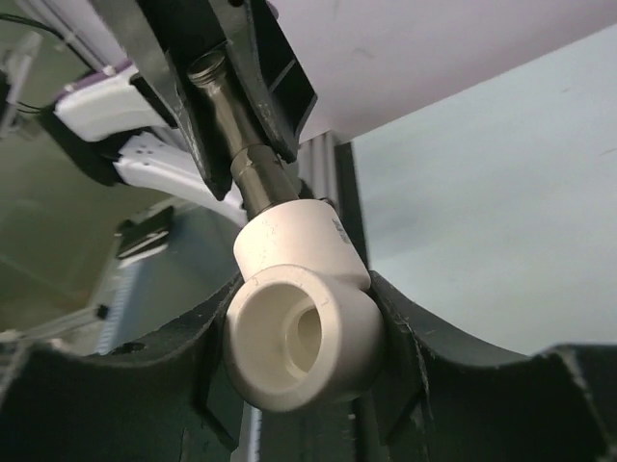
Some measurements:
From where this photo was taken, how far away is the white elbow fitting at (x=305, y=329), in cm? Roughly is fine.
roughly 11 cm
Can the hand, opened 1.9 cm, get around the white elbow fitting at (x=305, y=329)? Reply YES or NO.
NO
